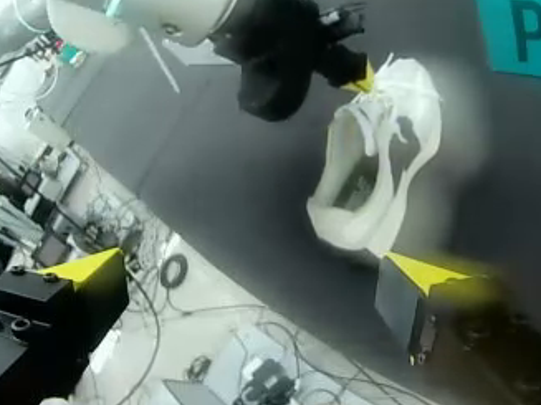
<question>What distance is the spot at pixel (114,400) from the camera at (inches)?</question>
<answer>62.6 in</answer>
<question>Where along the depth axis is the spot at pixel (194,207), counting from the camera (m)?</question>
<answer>0.657 m</answer>
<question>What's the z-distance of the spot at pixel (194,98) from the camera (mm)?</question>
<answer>852 mm</answer>
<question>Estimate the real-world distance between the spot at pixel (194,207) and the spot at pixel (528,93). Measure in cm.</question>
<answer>59.3 cm</answer>
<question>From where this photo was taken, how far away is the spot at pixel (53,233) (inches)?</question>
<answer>73.9 in</answer>
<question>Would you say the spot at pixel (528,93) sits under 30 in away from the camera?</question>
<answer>yep</answer>
